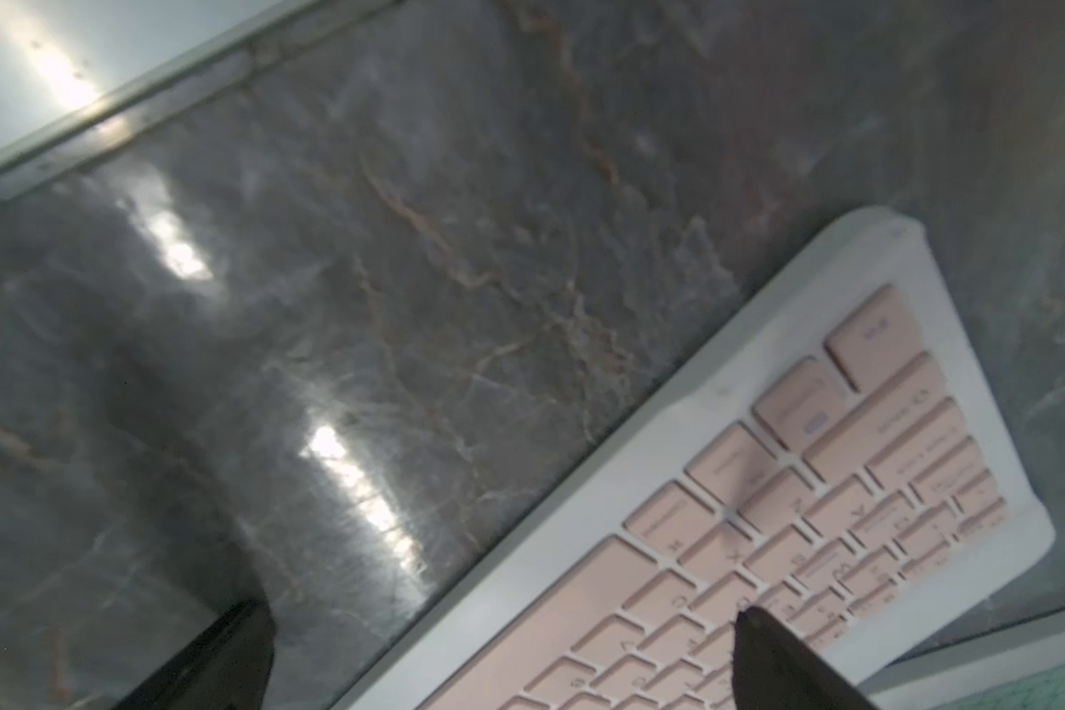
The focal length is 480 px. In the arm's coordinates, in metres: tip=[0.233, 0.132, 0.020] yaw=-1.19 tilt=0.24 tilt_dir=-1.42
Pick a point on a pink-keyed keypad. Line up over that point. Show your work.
Pink-keyed keypad: pixel (834, 497)
Going straight down, the gripper lands at: (490, 610)
Error right in the picture ≈ 0.078 m
Error up in the picture ≈ 0.015 m
Picture right, in the arm's axes = (cos(yaw), sin(yaw)) = (cos(-1.19), sin(-1.19)) = (0.372, -0.928)
Picture up, in the arm's axes = (-sin(yaw), cos(yaw)) = (0.928, 0.372)
Move = error right * picture right + error up * picture up = 0.078 * (0.372, -0.928) + 0.015 * (0.928, 0.372) = (0.043, -0.067) m
Goal = tip + move = (0.233, 0.132) + (0.043, -0.067) = (0.276, 0.065) m
Length of the move = sqrt(0.043^2 + (-0.067)^2) = 0.080 m
Lined up before the move (within 0.02 m)? 0.080 >= 0.02, so no
